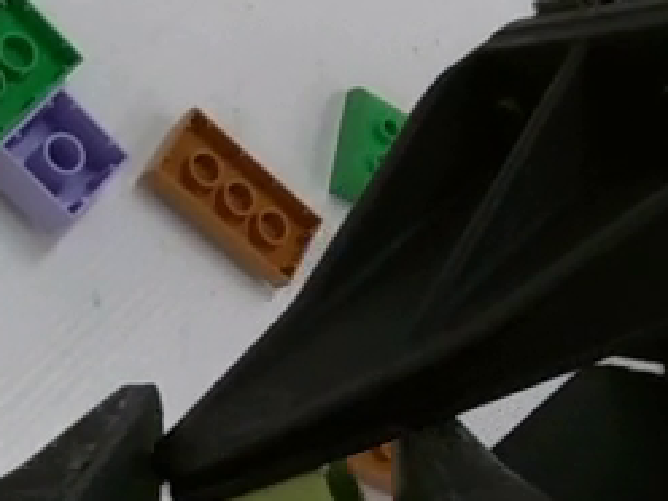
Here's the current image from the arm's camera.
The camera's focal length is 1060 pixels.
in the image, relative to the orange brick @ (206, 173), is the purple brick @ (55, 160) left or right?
left
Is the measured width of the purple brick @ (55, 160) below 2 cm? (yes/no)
no
